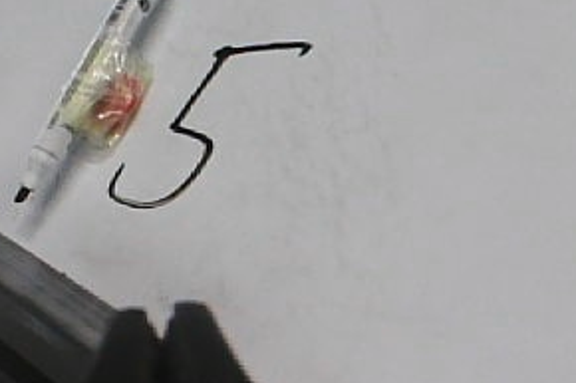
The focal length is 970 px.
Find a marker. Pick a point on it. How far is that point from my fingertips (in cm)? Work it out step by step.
Where the fingertips would meet: at (172, 379), depth ≈ 11.7 cm
Marker: at (100, 102), depth ≈ 44.8 cm
Ahead = object depth − fingertip depth = 44.8 − 11.7 = 33.1 cm
Right of the fingertips ≈ -3.1 cm
Down from the fingertips ≈ -3.8 cm
Straight-line distance = √(ahead² + right² + down²) = √(33.1² + (-3.1)² + (-3.8)²) = 33.5 cm
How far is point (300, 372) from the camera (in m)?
0.338
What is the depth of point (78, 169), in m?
0.456
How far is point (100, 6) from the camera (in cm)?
51.0
